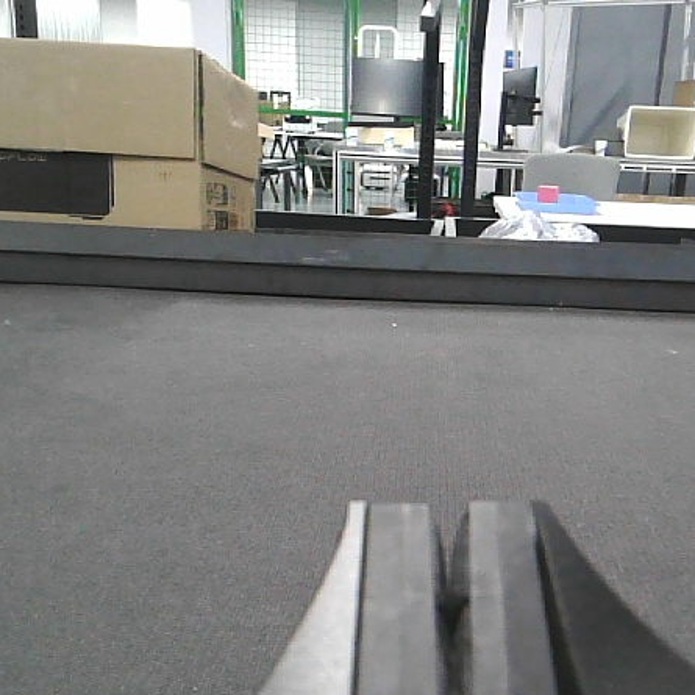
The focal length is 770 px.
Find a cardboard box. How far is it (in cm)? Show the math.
Pixel: (71, 131)
Edge pixels: (98, 222), (107, 46)
Apparent size = √((107 - 98)² + (222 - 46)²) = 176 px
Real size ≈ 21.3 cm
Depth = focal length · real size / apparent size = 770 · 21.3 / 176 = 93.2 cm
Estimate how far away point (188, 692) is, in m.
0.312
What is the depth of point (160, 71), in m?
0.941
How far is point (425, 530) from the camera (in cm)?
10.2
